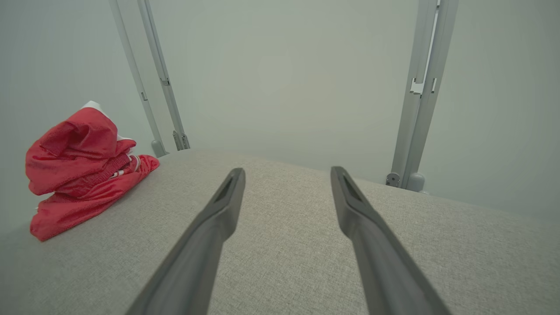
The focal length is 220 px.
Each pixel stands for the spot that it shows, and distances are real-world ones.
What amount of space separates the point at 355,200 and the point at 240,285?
7.30 inches

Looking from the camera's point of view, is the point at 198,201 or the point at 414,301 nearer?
the point at 414,301

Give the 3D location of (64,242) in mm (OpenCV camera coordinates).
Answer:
(-310, 122, 297)

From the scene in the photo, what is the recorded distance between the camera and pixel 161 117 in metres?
1.007

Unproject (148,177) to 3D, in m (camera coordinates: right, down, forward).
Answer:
(-0.270, 0.042, 0.442)

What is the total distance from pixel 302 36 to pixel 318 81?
0.422 ft

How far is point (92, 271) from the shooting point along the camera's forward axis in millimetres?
248

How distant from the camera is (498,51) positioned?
41.8cm

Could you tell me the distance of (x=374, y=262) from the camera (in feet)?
0.213

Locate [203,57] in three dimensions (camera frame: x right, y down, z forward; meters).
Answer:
(-0.294, -0.381, 0.818)

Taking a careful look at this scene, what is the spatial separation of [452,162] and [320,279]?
53.1 centimetres

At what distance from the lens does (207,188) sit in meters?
0.381

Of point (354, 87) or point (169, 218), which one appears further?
point (354, 87)

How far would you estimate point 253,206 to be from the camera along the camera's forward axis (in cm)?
32.3

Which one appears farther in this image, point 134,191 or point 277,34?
point 277,34

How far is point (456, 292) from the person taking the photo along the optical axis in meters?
0.193

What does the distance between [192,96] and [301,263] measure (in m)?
0.902

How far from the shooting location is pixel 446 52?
1.526ft

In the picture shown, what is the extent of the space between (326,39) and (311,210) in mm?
475

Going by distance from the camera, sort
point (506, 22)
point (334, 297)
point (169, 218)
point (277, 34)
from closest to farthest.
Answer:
point (334, 297)
point (169, 218)
point (506, 22)
point (277, 34)

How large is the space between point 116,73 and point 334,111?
0.823 metres

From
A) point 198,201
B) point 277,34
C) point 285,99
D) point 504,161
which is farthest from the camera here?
point 285,99

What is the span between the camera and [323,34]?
56.9 centimetres
